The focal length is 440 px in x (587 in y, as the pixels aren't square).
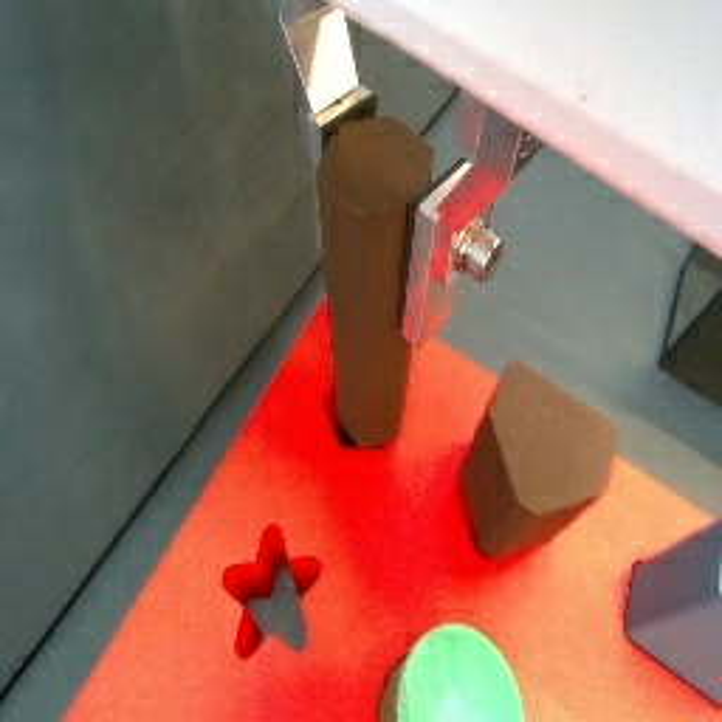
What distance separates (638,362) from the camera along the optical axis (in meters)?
0.28

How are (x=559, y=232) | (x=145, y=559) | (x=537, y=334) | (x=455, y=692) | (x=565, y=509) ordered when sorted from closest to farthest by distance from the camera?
1. (x=455, y=692)
2. (x=565, y=509)
3. (x=145, y=559)
4. (x=537, y=334)
5. (x=559, y=232)

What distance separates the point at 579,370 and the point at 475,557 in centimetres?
14.6

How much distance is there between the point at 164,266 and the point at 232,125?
7.4 centimetres

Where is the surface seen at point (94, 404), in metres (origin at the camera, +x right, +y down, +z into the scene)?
(-0.123, 0.014, 0.209)

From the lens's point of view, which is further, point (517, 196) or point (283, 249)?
point (517, 196)

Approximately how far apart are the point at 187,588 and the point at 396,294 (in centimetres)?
11.4

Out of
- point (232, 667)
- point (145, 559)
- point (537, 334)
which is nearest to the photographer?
point (232, 667)

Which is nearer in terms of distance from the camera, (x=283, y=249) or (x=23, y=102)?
(x=23, y=102)

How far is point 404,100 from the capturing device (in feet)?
1.11

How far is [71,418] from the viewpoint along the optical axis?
0.20m

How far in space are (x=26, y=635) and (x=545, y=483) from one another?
0.22 m

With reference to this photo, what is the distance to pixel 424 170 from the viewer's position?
0.404 feet

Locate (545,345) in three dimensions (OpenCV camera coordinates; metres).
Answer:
(0.123, -0.009, 0.281)

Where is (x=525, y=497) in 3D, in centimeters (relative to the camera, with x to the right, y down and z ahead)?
(5.3, 3.1, 13.4)

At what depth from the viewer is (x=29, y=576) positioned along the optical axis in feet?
0.63

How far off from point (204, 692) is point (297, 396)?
9.4 centimetres

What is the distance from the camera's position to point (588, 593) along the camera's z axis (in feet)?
0.56

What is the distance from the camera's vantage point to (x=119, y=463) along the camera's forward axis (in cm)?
21.6

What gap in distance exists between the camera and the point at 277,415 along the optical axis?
0.20 metres

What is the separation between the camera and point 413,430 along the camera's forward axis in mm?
197

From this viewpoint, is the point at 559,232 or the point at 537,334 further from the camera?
the point at 559,232

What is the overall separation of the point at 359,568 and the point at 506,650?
58mm
